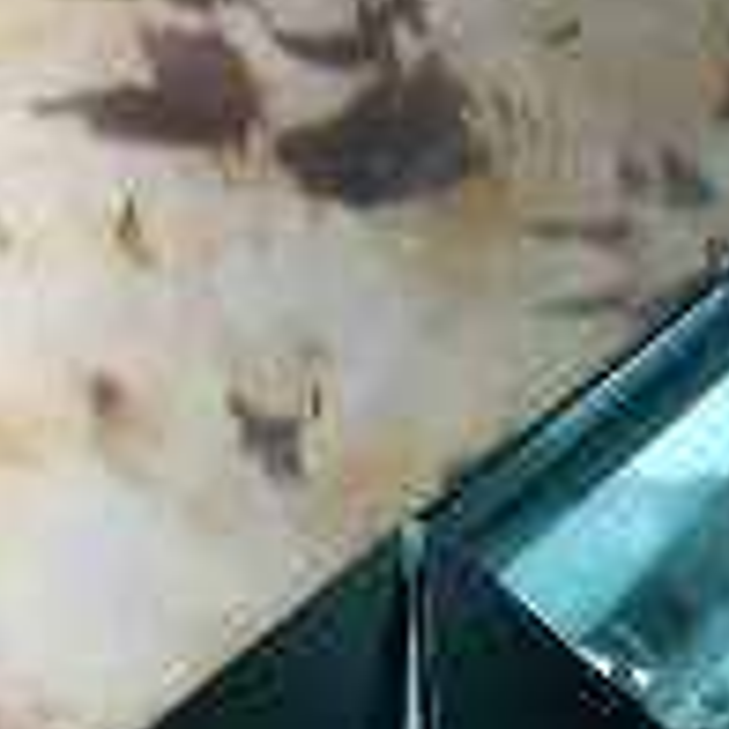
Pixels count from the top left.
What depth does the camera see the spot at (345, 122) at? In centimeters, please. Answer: About 57.7cm from the camera.
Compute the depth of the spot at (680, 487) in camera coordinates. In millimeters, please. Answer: Maybe 699mm.
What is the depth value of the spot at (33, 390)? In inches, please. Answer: Roughly 19.0in from the viewpoint.
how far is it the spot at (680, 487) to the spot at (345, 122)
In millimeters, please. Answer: Just about 219mm.
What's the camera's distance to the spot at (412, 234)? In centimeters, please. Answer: The camera is 59.3cm from the spot at (412, 234).
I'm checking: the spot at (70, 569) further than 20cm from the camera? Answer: yes
